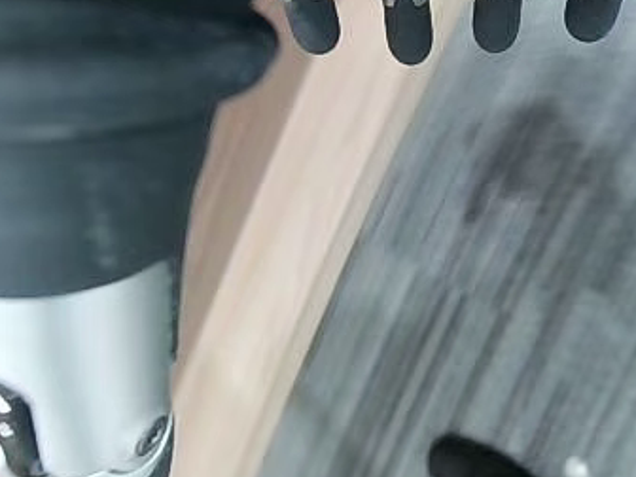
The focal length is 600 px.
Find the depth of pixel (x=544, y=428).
Approximately 64 centimetres.
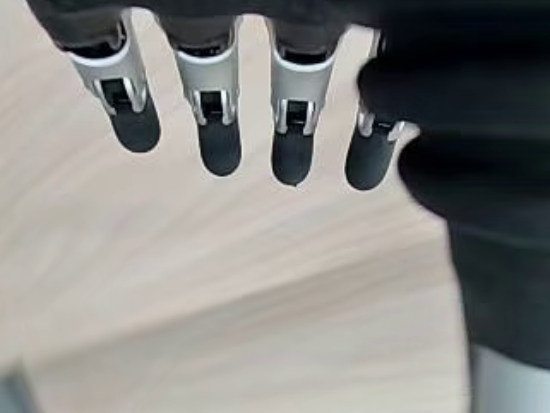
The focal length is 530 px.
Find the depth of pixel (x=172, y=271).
Approximately 39 centimetres.
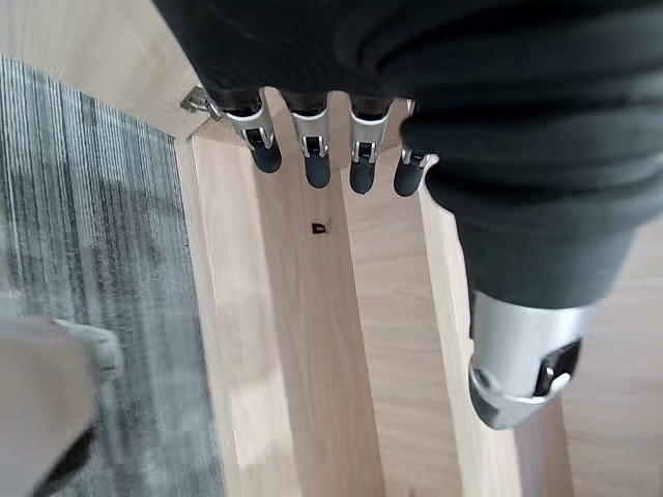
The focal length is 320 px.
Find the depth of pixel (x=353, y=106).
Approximately 13 centimetres.
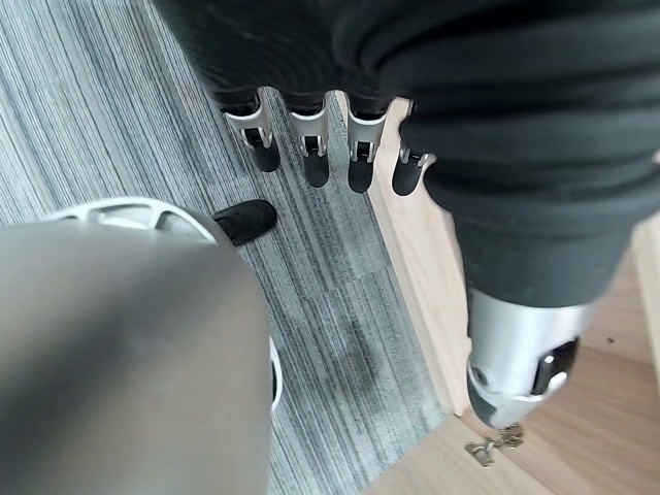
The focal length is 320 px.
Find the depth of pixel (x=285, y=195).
Approximately 60 centimetres.
